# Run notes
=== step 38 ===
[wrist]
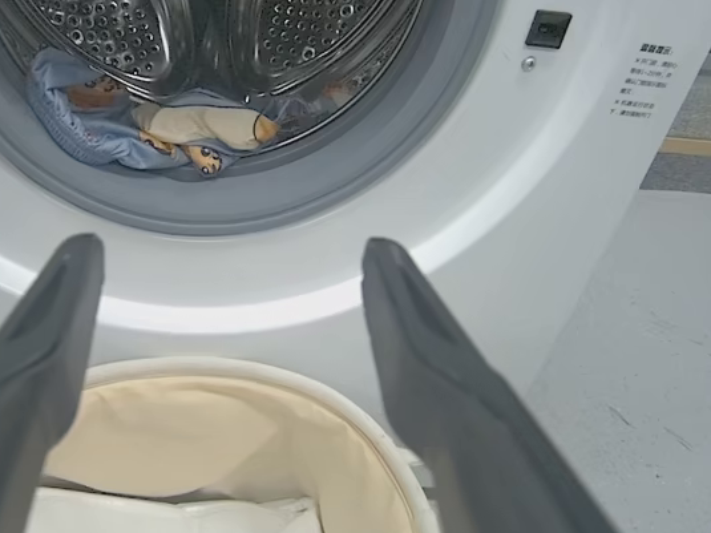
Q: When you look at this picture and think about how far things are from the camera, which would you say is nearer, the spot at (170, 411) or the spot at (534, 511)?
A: The spot at (534, 511)
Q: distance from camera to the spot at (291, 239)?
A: About 18.3 in
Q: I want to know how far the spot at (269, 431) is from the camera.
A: About 20.7 in
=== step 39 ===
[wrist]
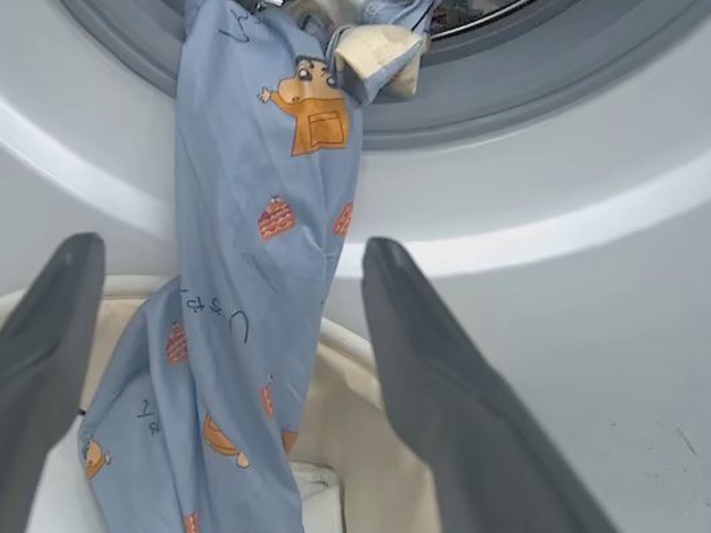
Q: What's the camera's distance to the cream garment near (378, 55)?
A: About 11.2 in
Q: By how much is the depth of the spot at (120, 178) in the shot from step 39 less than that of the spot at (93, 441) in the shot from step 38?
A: 5.1 in
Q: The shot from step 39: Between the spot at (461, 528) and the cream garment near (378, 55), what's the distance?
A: About 9.5 in
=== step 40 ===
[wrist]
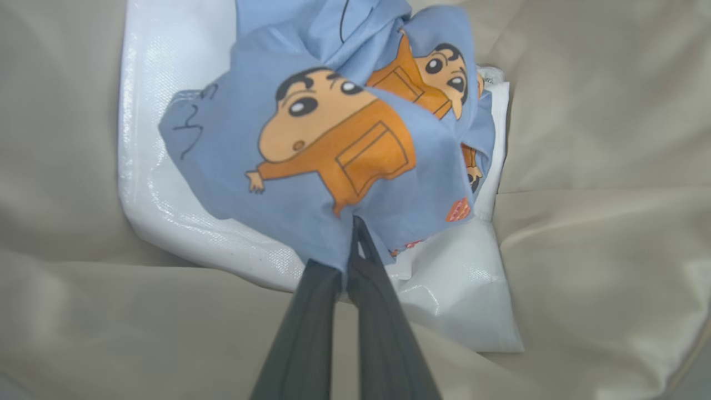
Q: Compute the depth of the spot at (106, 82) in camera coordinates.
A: About 5.4 in
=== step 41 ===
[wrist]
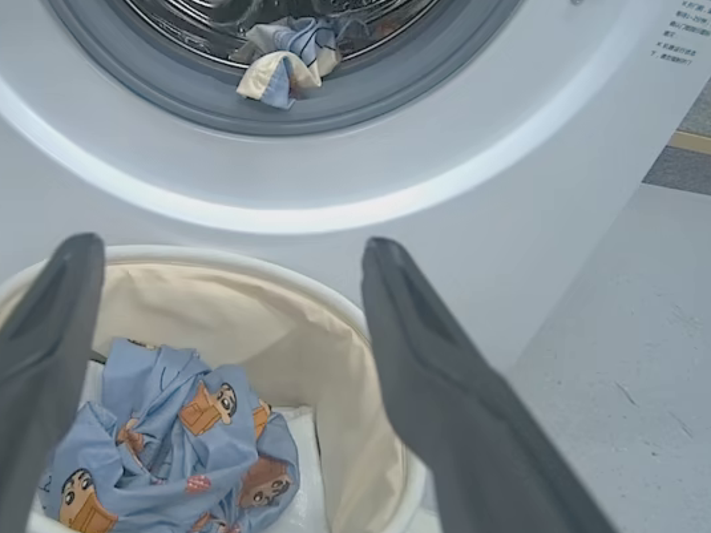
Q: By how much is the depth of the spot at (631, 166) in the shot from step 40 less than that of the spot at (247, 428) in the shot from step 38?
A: 15.8 in
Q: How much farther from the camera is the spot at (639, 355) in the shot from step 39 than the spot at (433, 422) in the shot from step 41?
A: 14.0 in
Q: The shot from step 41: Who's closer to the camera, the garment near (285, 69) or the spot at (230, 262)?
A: The garment near (285, 69)
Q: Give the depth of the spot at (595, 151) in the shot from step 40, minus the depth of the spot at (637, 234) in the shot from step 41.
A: -39.7 in
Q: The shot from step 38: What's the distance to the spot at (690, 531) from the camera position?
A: About 29.3 in
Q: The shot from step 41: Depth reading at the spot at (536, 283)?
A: About 21.9 in
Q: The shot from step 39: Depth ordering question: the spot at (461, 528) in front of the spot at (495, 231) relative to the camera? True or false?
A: True
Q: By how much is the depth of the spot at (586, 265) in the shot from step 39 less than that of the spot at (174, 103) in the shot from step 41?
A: 2.9 in
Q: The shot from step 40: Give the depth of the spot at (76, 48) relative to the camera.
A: About 4.8 in
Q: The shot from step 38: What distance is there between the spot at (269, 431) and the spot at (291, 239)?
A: About 6.3 in
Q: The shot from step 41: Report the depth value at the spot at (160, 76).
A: About 17.1 in
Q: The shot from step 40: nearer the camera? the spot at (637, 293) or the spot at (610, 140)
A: The spot at (637, 293)
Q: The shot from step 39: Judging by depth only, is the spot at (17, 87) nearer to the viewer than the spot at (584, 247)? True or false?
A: True
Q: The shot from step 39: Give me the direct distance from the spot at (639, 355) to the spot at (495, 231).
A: About 5.3 in
